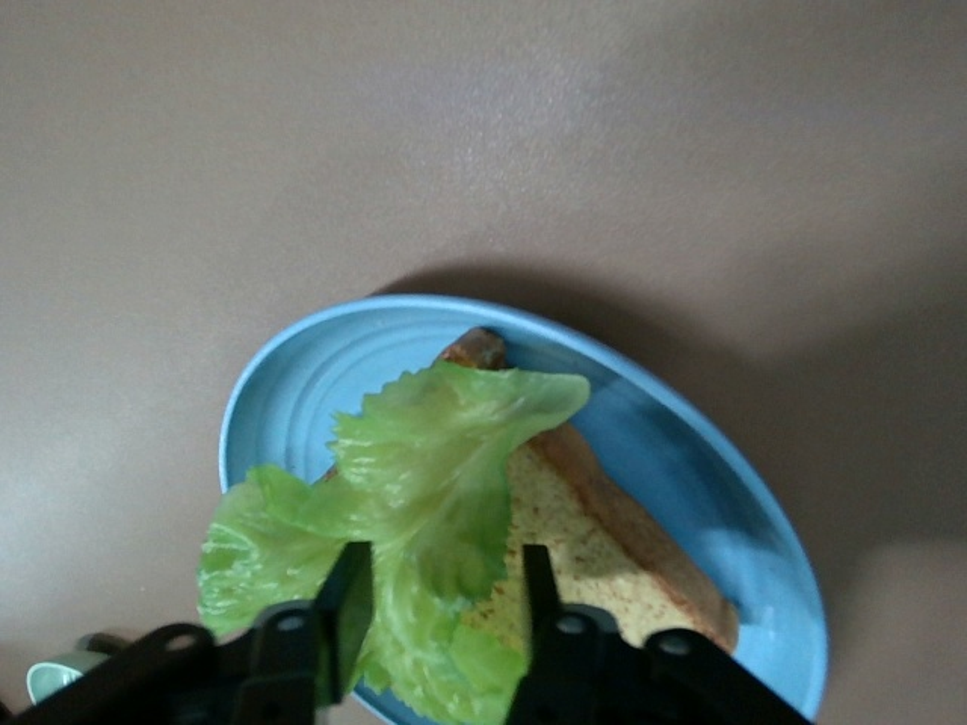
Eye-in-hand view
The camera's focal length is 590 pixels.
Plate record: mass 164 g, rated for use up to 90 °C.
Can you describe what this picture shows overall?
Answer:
A blue plate sits on a brownish surface, holding a speckled slice of bread with a ruffled green lettuce leaf on top. Black gripper jaws reach in from the bottom edge, and part of a pale green object shows in the lower left corner.
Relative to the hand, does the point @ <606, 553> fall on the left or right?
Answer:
Right
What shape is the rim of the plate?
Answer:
The rim looks rounded, like an oval from this angle.
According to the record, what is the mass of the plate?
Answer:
The plate's mass is 164 g.
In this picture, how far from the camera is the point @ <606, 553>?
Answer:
0.165 m
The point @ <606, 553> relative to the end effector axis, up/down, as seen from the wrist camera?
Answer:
Up by 0.006 m
